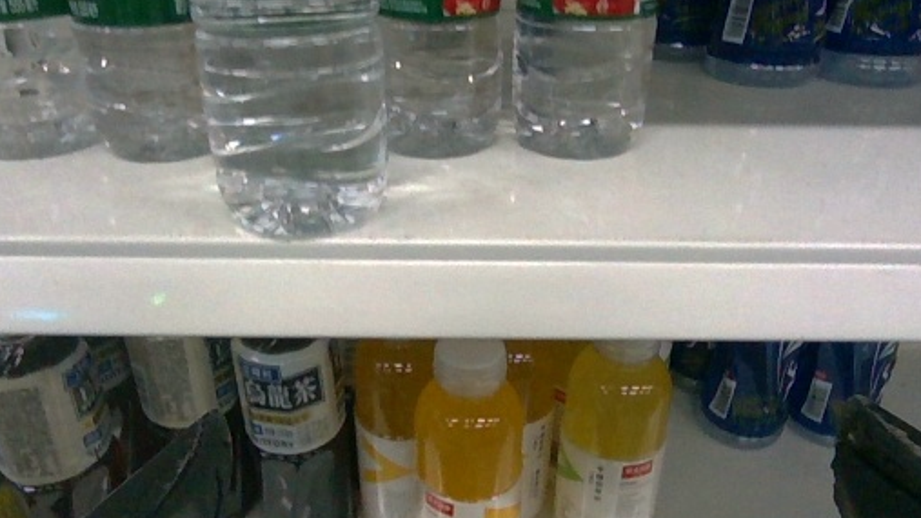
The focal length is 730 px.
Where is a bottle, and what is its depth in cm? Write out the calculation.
Position in the image: (471, 413)
Endpoints: (418, 473), (520, 473)
Apparent span = 520 - 418 = 102 px
Physical span: about 5.8 cm
Distance = focal length * physical span / apparent span = 730 * 5.8 / 102 = 41.5 cm
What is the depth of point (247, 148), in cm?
25.5
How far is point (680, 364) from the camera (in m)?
0.657
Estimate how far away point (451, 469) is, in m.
0.406
